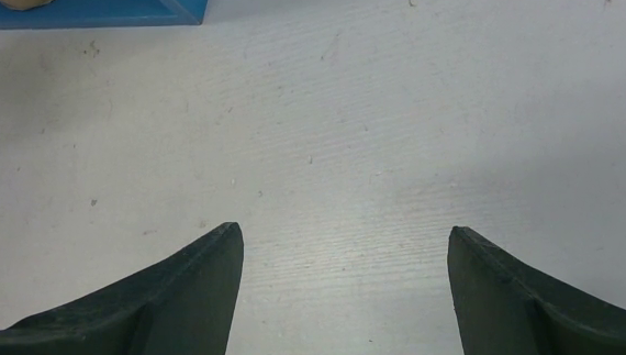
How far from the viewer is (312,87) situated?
305 millimetres

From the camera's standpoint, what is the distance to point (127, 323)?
0.253ft

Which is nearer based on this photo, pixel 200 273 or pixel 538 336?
pixel 538 336

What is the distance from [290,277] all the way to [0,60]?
1.099 ft

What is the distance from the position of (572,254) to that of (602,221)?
2.2cm

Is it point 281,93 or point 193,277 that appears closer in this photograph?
point 193,277

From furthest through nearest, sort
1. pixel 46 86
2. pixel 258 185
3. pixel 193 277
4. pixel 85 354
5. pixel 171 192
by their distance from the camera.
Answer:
pixel 46 86 > pixel 171 192 > pixel 258 185 > pixel 193 277 > pixel 85 354

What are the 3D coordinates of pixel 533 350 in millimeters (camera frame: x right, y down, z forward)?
(38, 29, 78)

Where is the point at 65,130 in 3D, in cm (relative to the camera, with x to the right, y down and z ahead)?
(-18.8, -3.6, 37.9)

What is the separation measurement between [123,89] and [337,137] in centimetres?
17.9

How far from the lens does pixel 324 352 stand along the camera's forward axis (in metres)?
0.261

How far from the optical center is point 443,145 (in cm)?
26.3

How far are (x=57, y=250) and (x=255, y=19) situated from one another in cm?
21.5

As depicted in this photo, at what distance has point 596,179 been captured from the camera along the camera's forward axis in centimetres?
22.8

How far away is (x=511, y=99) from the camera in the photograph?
0.836 feet

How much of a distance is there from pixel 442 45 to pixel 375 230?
117mm

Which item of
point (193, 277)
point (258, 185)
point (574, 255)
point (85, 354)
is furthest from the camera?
point (258, 185)

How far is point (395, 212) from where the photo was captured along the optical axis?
264 mm

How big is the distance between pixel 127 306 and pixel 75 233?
0.296 meters

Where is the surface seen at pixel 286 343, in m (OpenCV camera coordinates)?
(-0.015, 0.093, 0.270)

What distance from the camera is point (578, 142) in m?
0.236

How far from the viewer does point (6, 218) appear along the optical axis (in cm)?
37.9
